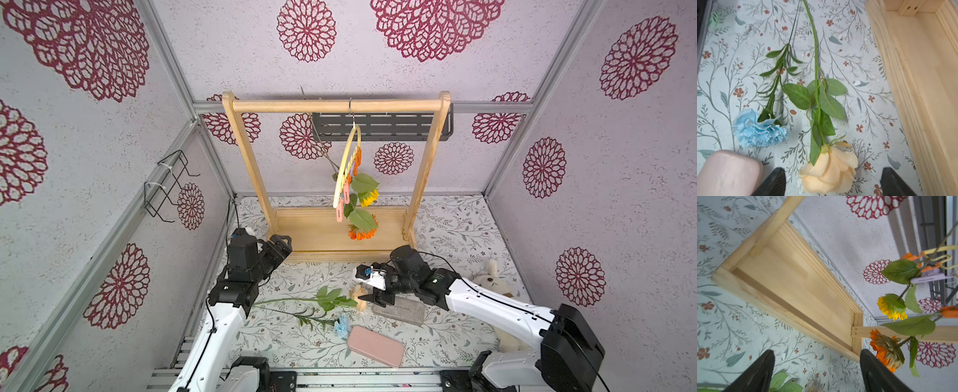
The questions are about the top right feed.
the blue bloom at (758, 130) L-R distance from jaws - 94 mm to the left
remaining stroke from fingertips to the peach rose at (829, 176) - 54 mm
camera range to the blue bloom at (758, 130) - 182 mm
